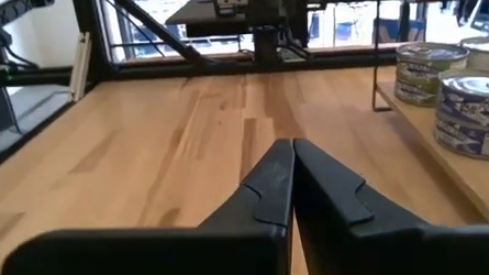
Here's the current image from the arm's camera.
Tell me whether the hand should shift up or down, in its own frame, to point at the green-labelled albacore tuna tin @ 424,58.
Go down.
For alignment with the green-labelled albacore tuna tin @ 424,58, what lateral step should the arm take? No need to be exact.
Close to 19 cm right.
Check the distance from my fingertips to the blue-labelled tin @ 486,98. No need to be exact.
The gap is 28 cm.
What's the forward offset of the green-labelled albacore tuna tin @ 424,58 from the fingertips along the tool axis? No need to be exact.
Roughly 33 cm.
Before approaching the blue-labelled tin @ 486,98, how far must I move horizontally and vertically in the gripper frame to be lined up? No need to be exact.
Move the gripper 19 cm right and 6 cm down.
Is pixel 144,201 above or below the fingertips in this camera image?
In the camera image, pixel 144,201 is below the fingertips.
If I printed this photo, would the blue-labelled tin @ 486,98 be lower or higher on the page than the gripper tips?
In the photo, the blue-labelled tin @ 486,98 appears higher than the gripper tips.
